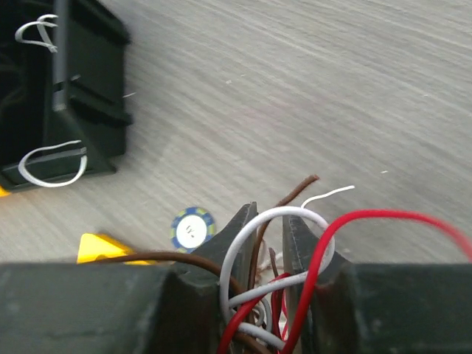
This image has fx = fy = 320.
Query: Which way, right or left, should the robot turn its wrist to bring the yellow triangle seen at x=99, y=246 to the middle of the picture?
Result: left
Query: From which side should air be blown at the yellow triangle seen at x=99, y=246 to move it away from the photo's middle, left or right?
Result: right
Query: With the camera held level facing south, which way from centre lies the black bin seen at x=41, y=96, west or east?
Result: east
